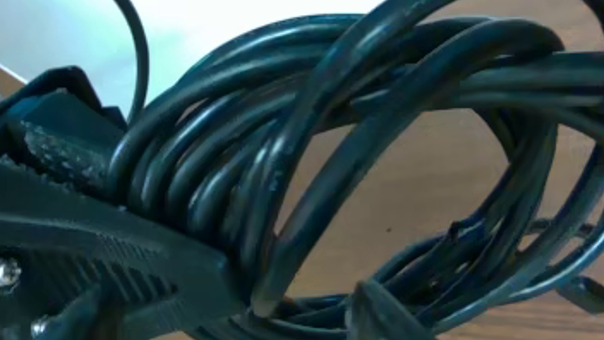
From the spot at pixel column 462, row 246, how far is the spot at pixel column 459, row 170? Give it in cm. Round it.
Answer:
approx 40 cm
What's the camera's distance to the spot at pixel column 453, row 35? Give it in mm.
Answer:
Maybe 113 mm.
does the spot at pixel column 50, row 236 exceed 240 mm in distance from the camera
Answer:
no
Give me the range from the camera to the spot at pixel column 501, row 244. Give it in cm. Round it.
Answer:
The depth is 15 cm.
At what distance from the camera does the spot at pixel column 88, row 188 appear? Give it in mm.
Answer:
138 mm from the camera.
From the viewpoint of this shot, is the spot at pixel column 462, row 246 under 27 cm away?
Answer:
yes
